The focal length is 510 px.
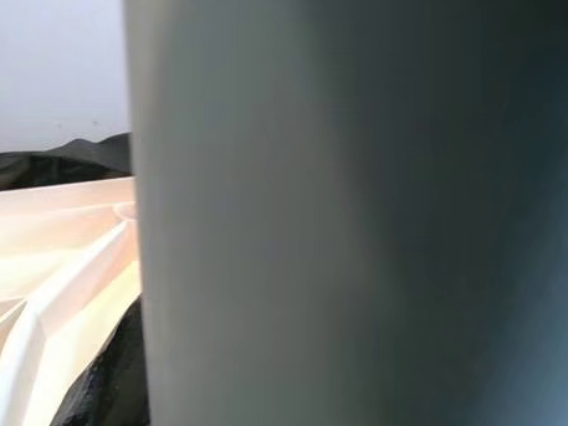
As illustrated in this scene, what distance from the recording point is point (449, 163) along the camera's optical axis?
0.171 feet

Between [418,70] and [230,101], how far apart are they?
26mm

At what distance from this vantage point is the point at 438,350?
0.053 m

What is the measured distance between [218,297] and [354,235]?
0.018 m

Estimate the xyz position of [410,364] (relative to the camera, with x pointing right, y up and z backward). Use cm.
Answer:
(1.3, -1.6, -5.4)

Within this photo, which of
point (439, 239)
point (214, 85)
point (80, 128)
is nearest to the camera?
point (439, 239)

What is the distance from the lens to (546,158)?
5.2cm

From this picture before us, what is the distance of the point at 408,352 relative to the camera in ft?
0.175

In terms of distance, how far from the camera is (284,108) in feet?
0.201

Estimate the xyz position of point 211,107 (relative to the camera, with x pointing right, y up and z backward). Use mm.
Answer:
(-10, 15, -72)

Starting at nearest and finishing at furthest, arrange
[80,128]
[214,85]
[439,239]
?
[439,239] < [214,85] < [80,128]

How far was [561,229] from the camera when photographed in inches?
2.07

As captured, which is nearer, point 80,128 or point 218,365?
point 218,365

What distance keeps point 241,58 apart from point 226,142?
17 millimetres

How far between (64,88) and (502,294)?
2.132ft

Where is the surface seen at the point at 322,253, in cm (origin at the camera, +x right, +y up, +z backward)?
(0.4, -0.4, -5.4)

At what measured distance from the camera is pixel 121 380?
2.57 inches

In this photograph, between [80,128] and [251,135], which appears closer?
[251,135]

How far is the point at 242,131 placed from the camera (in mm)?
65

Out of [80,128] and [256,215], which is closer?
[256,215]

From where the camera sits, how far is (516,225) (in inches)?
2.06

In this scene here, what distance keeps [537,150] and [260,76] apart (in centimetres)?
3.4
